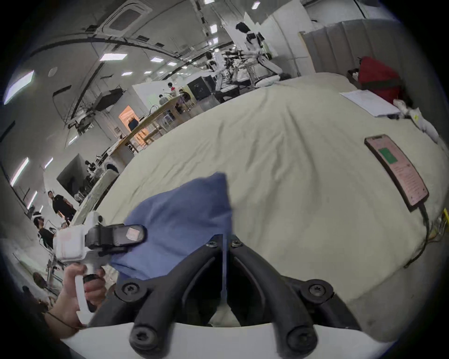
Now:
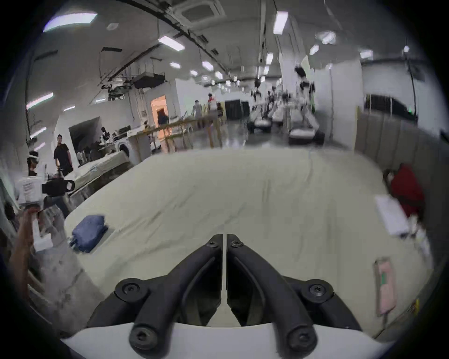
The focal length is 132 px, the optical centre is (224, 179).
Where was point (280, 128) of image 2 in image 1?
[248, 87]
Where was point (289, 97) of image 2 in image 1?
[241, 54]
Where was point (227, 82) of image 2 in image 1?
[184, 67]
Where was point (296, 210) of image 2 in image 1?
[247, 130]
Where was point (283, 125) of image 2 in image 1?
[251, 82]
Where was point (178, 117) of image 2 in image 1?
[146, 116]
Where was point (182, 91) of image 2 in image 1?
[144, 93]
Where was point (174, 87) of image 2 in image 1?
[134, 94]
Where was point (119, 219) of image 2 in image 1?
[111, 213]
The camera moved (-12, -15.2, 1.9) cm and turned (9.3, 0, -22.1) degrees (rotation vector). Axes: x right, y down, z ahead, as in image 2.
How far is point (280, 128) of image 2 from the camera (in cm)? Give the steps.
Match in image 1: (248, 87)
Lens distortion: too large to triangulate
Estimated depth ≈ 399.2 cm
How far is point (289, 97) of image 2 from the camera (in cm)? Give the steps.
Match in image 1: (241, 54)
Lens distortion: too large to triangulate
Estimated depth ≈ 172.6 cm
